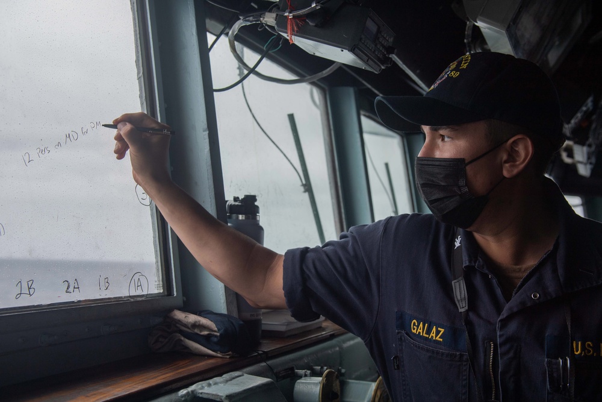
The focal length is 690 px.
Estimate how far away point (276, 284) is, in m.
1.115
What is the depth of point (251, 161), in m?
1.639
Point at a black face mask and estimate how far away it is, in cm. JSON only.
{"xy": [450, 189], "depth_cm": 106.1}
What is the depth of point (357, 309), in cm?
112.4
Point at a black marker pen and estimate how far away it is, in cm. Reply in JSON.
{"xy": [146, 129], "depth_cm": 106.0}
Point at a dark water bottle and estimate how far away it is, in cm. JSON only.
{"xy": [254, 231], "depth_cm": 130.8}
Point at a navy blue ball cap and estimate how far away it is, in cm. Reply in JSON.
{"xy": [481, 97], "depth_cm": 104.7}
